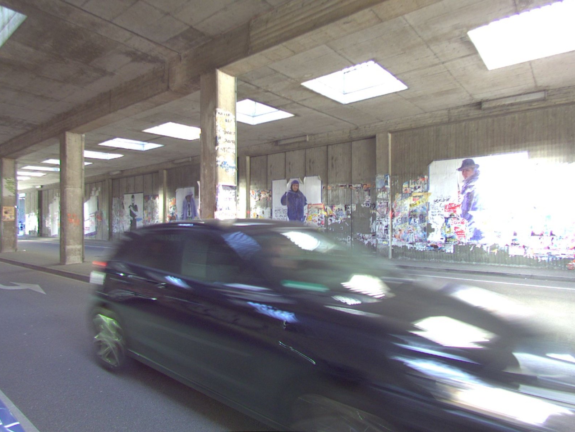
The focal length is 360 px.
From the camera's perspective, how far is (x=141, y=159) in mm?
19892

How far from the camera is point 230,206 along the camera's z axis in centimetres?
677

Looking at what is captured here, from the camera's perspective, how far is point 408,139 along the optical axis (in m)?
12.9

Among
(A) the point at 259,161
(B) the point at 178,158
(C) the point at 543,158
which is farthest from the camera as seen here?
(B) the point at 178,158

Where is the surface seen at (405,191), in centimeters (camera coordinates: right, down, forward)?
(416, -85, 1289)

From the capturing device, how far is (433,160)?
12310 mm

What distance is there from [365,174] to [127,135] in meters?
9.55

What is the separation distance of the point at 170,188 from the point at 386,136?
536 inches

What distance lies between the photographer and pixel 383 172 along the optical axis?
519 inches

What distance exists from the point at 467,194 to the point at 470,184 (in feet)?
0.96

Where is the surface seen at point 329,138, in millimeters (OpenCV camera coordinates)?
(1659, -3028, 14522)

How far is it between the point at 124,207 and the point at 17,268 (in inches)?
560

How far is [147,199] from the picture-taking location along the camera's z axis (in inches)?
910

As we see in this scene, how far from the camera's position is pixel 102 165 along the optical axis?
21549mm

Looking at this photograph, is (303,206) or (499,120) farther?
(303,206)

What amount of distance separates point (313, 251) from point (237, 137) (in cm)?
401

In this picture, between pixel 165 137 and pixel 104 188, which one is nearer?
pixel 165 137

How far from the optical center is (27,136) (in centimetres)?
1295

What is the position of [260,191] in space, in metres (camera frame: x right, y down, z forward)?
(-1.32, -1.13, 17.08)

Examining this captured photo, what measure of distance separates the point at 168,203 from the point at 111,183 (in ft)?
24.5

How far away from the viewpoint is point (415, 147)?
1271 centimetres

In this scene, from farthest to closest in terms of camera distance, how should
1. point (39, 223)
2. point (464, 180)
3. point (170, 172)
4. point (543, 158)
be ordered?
1. point (39, 223)
2. point (170, 172)
3. point (464, 180)
4. point (543, 158)
